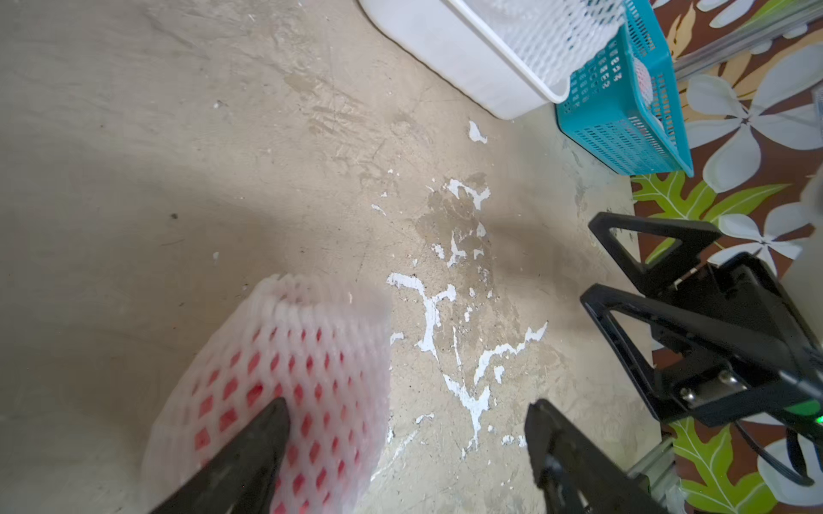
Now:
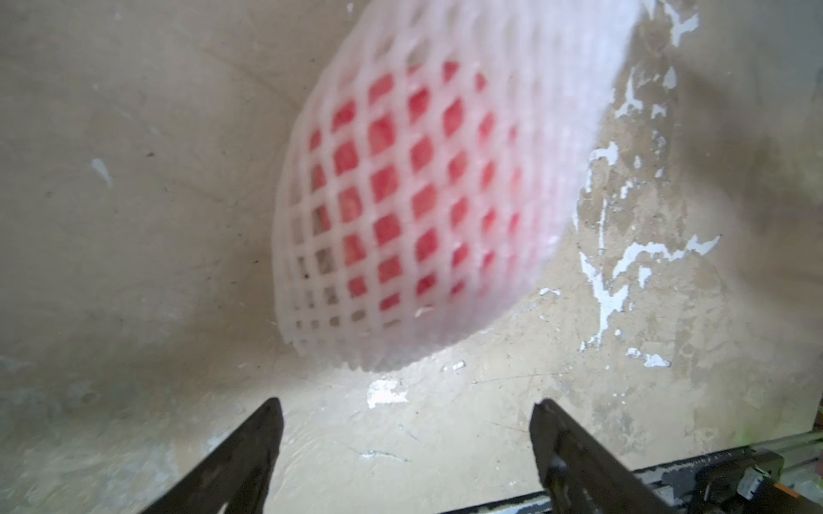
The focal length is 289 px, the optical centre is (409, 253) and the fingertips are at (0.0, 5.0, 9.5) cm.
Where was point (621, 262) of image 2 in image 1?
[478, 369]
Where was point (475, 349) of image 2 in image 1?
[366, 500]
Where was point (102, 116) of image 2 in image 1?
out of view
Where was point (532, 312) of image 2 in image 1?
[412, 441]
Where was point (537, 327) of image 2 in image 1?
[419, 453]
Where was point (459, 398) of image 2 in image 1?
out of view
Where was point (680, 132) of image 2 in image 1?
[497, 262]
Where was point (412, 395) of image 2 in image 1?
out of view
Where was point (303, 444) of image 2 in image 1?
out of view
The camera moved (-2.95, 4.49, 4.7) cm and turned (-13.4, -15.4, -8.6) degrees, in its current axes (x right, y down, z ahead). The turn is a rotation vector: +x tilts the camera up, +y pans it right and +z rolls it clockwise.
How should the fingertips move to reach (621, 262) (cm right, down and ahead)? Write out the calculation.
Same point in image 1: (478, 369)
Lens distortion: small
With the camera's turn undone = (478, 369) rotated by (13.4, 15.4, 8.6) degrees = (545, 318)
Parallax in x = 545 − 621 = -76 px
Pixels from centre = 545 − 409 = 136 px
Depth = (focal length × move right − pixels from centre × move ahead) / parallax = (289 × (-2.95) − 136 × 4.7) / (-76) = (-852.55 − 639.2) / (-76) = -1491.75 / (-76) = 19.6 cm
Right of the camera = (x − centre x) × depth / focal length = (621 − 409) × 19.6 / 289 = 14.4 cm
Down from the camera = (y − centre y) × depth / focal length = (262 − 253) × 19.6 / 289 = 0.6 cm
Offset = (right, down, depth) − fingertips = (14.4, 0.6, 19.6) − (0.0, 5.0, 9.5) = (14.4, -4.4, 10.1) cm
Would the fingertips close on that exact spot? no
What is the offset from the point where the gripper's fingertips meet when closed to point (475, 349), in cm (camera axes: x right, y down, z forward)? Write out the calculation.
Same point in image 1: (366, 500)
Lens distortion: small
With the camera's turn undone = (366, 500) rotated by (13.4, 15.4, 8.6) degrees = (419, 396)
Parallax in x = 419 − 475 = -56 px
Pixels from centre = 419 − 409 = 10 px
Depth = (focal length × move right − pixels from centre × move ahead) / parallax = (289 × (-2.95) − 10 × 4.7) / (-56) = (-852.55 − 47) / (-56) = -899.55 / (-56) = 16.1 cm
Right of the camera ≈ 3.7 cm
Down from the camera ≈ 5.0 cm
Offset = (right, down, depth) − fingertips = (3.7, 5.0, 16.1) − (0.0, 5.0, 9.5) = (3.7, 0.0, 6.6) cm
Would the fingertips close on that exact spot? no
